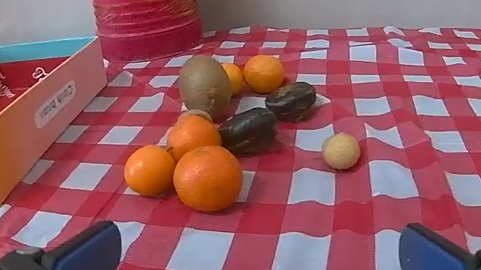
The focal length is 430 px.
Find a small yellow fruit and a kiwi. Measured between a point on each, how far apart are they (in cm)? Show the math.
Small yellow fruit: pixel (341, 148), depth ≈ 28.2 cm
Kiwi: pixel (203, 83), depth ≈ 35.1 cm
Difference in the image plane ≈ 11.2 cm
Depth difference = 35.1 − 28.2 = 6.9 cm
Total distance = √(difference in the image plane² + depth difference²) = √(11.2² + 6.9²) = 13.2 cm
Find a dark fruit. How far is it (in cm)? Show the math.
Position in the image: (245, 132)
Edge pixels: (220, 137), (275, 126)
Span in pixels = √((275 − 220)² + (137 − 126)²) = 56 px
True span ≈ 4.0 cm
Depth = focal length × true span ÷ span in pixels = 430 × 4.0 ÷ 56 = 30.7 cm
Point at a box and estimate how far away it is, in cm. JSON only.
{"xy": [21, 114], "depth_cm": 30.0}
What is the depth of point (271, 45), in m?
0.558
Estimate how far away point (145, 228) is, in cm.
25.0
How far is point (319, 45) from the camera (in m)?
0.540
